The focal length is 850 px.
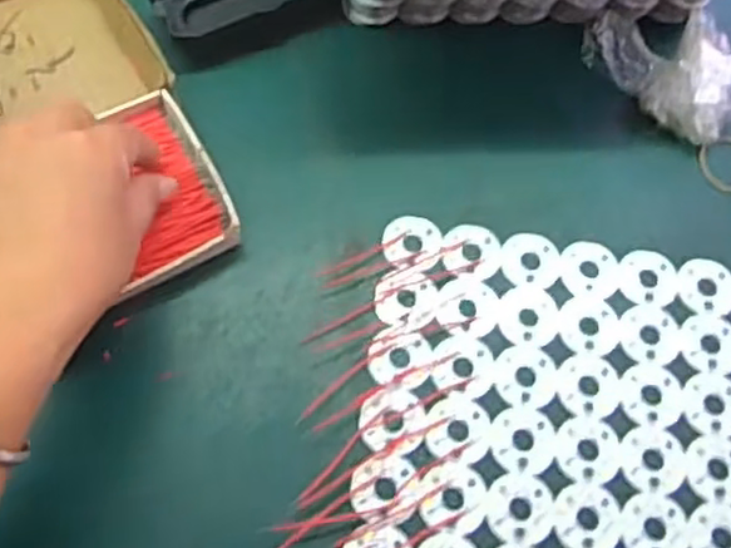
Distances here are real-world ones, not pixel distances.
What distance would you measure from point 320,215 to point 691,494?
22.1 cm

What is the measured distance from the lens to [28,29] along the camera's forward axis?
18.24 inches

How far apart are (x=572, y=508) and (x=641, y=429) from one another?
0.05 metres

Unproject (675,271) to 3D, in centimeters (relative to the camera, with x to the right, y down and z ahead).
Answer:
(16.1, -0.3, 44.4)

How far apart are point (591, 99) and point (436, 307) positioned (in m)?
0.16

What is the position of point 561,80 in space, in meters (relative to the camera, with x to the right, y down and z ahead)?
(0.113, -0.112, 0.485)

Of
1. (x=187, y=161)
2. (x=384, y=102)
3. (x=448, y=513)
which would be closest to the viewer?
(x=448, y=513)

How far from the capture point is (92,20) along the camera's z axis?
0.47 m

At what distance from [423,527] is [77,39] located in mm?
315

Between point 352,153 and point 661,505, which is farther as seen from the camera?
point 352,153

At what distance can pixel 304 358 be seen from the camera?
1.347 ft

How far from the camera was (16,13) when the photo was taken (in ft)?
1.54

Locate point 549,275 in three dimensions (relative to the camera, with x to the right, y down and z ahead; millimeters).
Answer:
(94, -1, 436)

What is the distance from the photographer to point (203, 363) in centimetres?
40.9

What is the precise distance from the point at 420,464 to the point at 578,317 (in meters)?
0.11

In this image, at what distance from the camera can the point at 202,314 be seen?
0.42 metres

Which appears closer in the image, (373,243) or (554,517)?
(554,517)

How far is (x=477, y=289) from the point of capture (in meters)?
0.43

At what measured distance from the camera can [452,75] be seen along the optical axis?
485 mm

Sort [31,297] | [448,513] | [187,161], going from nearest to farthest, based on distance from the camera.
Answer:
[31,297] < [448,513] < [187,161]

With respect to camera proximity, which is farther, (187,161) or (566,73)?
(566,73)

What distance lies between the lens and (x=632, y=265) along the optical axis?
44.2 centimetres

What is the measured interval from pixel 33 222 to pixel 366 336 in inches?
6.54
